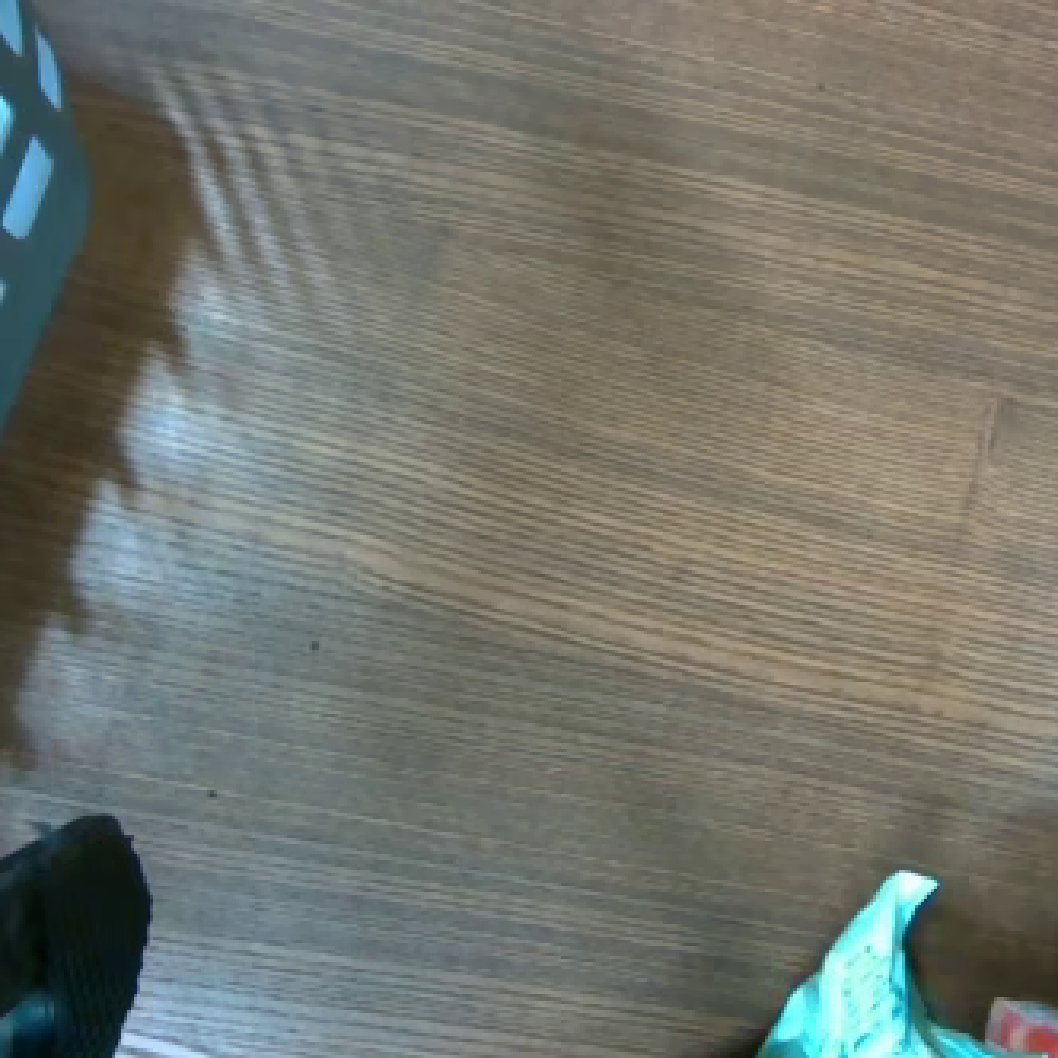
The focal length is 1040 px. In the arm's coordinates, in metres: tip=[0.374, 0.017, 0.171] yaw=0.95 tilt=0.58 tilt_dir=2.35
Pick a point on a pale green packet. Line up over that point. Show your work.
Pale green packet: pixel (858, 1027)
Going straight down, the gripper lands at: (585, 712)
Offset right in the picture ~ 0.067 m
Offset up in the picture ~ -0.074 m
Picture right, in the arm's axes = (cos(yaw), sin(yaw)) = (cos(0.95), sin(0.95)) = (0.582, 0.813)
Picture up, in the arm's axes = (-sin(yaw), cos(yaw)) = (-0.813, 0.582)
Move = offset right * picture right + offset up * picture up = 0.067 * (0.582, 0.813) + (-0.074) * (-0.813, 0.582) = (0.099, 0.011) m
New position = tip + move = (0.374, 0.017) + (0.099, 0.011) = (0.473, 0.028) m
Distance to move = sqrt(0.099**2 + 0.011**2) = 0.100 m
Already lined up (within 0.02 m)? 0.100 >= 0.02, so no
